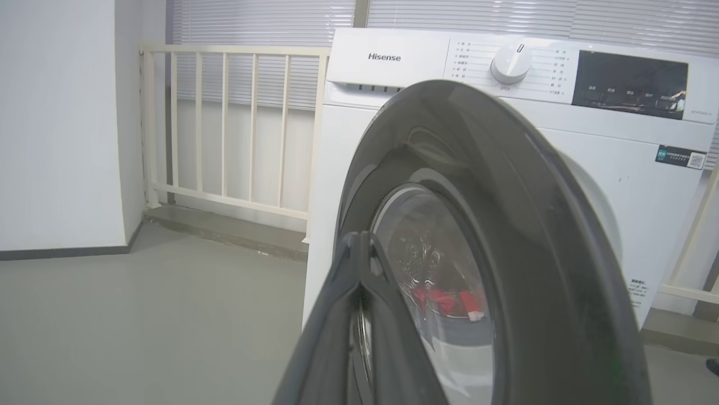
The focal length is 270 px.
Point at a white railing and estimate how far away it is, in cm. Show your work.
Position in the image: (150, 49)
Opposite edges: (222, 203), (235, 46)
Size in the image = sqrt((235 - 222)**2 + (203 - 46)**2) = 158 px
Physical size ~ 79.6 cm
Depth = focal length * physical size / size in the image = 270 * 79.6 / 158 = 136.0 cm
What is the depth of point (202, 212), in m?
1.66
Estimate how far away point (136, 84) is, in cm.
135.5
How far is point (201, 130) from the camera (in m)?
1.48
